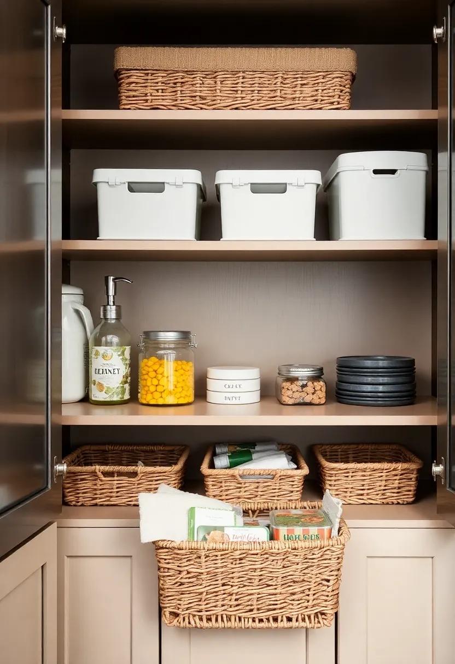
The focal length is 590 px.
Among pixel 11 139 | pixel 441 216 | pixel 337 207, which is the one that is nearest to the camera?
pixel 11 139

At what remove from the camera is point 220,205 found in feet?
5.32

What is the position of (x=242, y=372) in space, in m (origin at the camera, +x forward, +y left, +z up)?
(1.58, -0.04, -0.11)

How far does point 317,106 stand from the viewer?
4.85 ft

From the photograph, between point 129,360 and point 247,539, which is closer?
point 247,539

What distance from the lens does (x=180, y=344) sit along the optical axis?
1.59 metres

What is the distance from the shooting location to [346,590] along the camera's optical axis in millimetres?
1384

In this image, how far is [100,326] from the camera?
1616 mm

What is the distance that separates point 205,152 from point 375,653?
1.44 m

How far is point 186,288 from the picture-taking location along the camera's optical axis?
1809 mm

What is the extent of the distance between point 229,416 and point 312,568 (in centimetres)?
39

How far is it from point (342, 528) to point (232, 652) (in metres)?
0.40

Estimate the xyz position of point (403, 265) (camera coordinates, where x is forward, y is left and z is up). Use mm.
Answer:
(1812, -543, 206)

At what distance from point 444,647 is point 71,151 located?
168cm

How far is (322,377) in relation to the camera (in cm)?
173

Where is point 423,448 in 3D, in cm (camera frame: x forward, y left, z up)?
(180, -60, -36)

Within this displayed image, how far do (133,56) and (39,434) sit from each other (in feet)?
3.12

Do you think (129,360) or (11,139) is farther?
(129,360)

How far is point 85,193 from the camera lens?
1.82 meters

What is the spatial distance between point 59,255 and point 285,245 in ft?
1.77

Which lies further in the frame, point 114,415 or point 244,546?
point 114,415

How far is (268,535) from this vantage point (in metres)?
1.25

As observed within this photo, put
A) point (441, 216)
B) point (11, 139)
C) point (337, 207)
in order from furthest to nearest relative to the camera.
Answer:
1. point (337, 207)
2. point (441, 216)
3. point (11, 139)
